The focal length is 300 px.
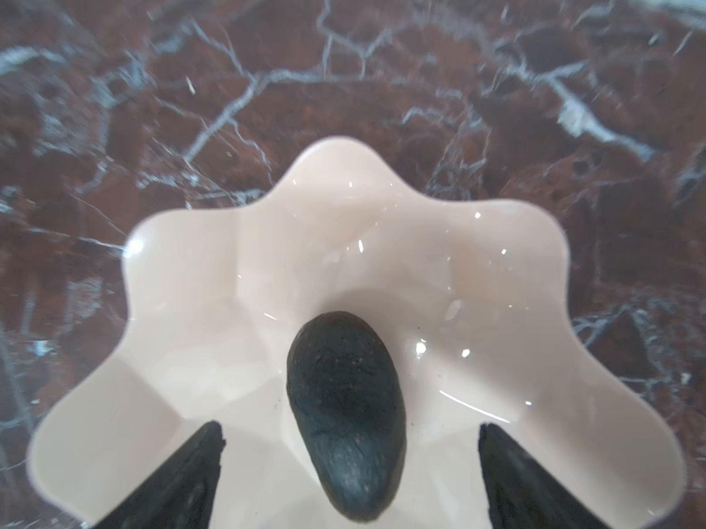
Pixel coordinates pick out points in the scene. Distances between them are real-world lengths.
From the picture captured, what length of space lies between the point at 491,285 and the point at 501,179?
8.9 centimetres

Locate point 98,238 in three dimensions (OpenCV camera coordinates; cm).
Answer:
(-18.2, -1.7, 20.9)

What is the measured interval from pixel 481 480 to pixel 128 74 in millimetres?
352

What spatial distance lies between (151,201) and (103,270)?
0.056 m

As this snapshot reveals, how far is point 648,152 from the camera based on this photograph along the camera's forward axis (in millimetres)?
205

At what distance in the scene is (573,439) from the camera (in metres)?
0.135

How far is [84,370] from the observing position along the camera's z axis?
0.638 ft

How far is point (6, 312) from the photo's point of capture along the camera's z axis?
0.203 meters

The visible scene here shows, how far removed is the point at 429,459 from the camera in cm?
16.9

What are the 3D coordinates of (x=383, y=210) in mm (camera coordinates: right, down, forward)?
(16, -26, 156)

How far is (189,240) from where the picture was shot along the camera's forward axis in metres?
0.142

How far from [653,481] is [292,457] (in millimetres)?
165

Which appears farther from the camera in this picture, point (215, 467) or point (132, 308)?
point (132, 308)

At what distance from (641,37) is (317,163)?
258 mm

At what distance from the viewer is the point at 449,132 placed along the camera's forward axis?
21.2 centimetres

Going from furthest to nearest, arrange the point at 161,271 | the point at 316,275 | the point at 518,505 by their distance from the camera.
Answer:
the point at 316,275 → the point at 161,271 → the point at 518,505

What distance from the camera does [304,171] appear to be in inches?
5.66

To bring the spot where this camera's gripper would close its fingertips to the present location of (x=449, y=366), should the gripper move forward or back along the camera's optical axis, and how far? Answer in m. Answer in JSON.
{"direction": "forward", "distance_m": 0.077}

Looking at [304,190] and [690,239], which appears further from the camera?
[690,239]

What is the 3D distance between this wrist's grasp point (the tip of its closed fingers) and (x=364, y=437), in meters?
0.040

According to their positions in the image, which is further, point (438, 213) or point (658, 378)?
point (658, 378)

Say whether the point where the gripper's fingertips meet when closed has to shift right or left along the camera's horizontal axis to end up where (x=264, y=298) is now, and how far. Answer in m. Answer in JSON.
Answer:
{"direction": "left", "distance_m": 0.049}

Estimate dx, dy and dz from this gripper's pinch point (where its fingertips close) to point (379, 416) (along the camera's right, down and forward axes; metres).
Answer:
(0.015, 0.012, 0.037)

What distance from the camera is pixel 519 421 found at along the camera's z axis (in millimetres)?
153

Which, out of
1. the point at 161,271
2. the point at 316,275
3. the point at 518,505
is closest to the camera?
the point at 518,505

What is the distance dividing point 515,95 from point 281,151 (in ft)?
0.561

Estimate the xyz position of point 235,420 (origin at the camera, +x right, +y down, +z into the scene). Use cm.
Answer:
(-6.9, 8.5, 17.2)
